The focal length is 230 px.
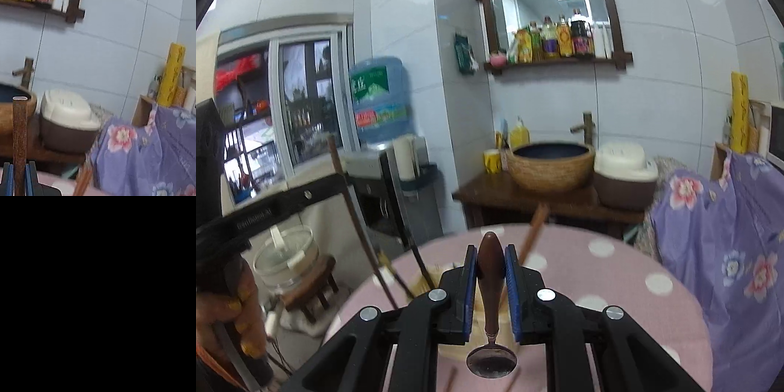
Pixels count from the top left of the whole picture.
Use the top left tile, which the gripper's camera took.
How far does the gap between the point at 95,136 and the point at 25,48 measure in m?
0.61

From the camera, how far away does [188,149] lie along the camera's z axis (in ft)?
3.42

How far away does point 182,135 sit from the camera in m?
1.10

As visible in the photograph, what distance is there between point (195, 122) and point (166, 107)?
0.25 meters

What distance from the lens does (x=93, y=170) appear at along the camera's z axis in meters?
0.93

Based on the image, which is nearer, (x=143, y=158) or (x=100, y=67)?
(x=143, y=158)

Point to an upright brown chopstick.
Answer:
[19,159]

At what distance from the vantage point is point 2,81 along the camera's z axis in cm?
114.6

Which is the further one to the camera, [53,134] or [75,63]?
[75,63]

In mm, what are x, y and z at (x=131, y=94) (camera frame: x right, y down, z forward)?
(225, -26, 1485)

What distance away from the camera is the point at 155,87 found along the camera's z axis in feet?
4.76

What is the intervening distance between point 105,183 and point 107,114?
1.249ft

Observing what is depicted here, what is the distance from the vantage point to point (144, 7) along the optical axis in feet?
4.45

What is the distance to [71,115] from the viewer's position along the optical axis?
0.81 meters

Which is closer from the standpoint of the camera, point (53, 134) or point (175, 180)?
point (53, 134)

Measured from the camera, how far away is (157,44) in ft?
4.79

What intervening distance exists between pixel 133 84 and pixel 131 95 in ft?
0.25

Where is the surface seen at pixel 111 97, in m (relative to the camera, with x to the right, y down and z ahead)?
(0.088, -0.006, 1.432)
